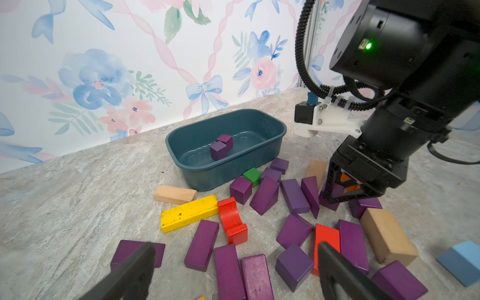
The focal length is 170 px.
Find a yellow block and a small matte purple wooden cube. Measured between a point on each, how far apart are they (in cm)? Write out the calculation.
Yellow block: at (189, 213), depth: about 26.4 cm
Small matte purple wooden cube: at (297, 228), depth: about 22.7 cm
Offset in the image plane: about 15.7 cm
Depth offset = 26.4 - 22.7 = 3.7 cm
Straight-line distance = sqrt(offset in the image plane^2 + depth offset^2) = sqrt(15.7^2 + 3.7^2) = 16.1 cm
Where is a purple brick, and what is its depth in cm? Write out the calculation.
Position in the image: (197, 258)
Edge pixels: (191, 241), (213, 248)
Size in the image = sqrt((213 - 191)^2 + (248 - 241)^2) = 23 px
True size: about 3.1 cm
Distance from the camera = focal length * true size / size in the image = 170 * 3.1 / 23 = 22.9 cm
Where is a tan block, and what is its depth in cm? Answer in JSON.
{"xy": [392, 246], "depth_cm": 19.7}
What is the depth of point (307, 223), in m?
0.236
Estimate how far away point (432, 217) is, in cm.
25.4
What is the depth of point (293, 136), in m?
0.452
